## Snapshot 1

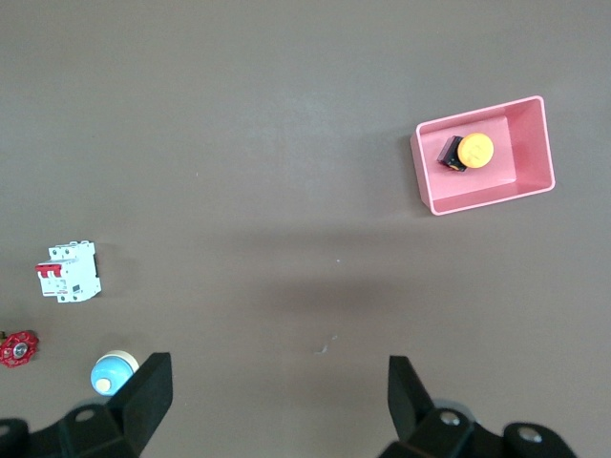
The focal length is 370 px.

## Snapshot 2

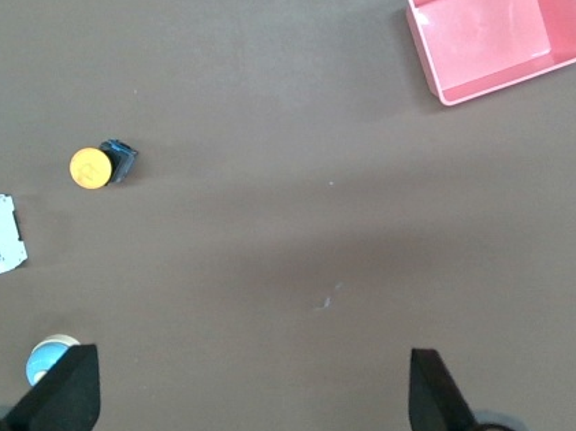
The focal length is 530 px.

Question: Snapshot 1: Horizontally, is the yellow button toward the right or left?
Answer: right

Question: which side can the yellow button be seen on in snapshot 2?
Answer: left

